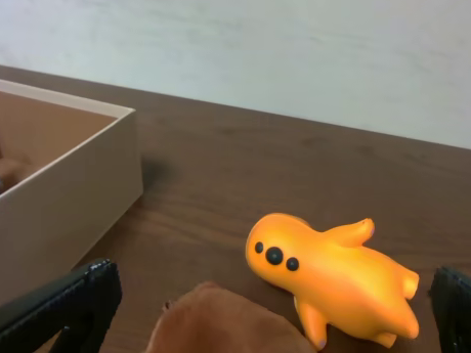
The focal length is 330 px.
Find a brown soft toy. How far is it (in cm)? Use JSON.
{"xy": [215, 322], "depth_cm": 19.3}
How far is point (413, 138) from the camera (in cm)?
61.0
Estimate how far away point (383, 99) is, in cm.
57.9
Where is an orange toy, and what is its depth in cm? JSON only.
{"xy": [351, 287], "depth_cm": 23.5}
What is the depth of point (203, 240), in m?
0.33
